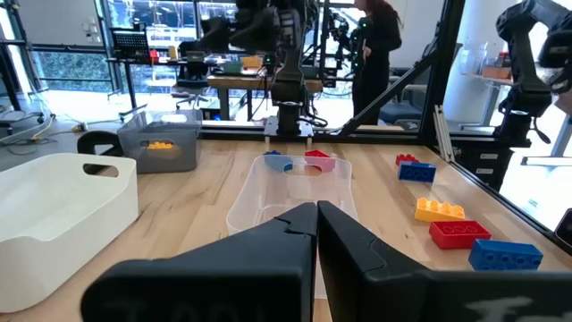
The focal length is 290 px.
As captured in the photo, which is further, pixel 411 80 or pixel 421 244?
pixel 411 80

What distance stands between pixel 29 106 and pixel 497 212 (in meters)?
5.036

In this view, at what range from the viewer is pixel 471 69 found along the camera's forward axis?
367.2 centimetres

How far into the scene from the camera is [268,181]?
0.545 meters

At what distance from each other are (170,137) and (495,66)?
4.252m

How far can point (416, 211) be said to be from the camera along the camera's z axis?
0.440 m

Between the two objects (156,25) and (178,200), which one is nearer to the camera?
(178,200)

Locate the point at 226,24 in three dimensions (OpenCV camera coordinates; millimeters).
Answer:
(-103, -230, 476)

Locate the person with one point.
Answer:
[375,45]

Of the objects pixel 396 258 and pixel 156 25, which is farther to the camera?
pixel 156 25

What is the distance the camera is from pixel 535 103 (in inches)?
27.23

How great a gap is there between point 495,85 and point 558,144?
1.067 m

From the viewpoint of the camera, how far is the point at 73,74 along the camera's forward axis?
4329mm

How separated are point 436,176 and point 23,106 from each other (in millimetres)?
4857

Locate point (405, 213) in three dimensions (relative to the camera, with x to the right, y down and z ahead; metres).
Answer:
(0.184, 0.079, 0.456)

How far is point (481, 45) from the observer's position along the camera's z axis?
356.2 centimetres

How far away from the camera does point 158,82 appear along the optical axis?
4.106 m

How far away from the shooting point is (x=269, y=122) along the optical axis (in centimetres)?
80.5
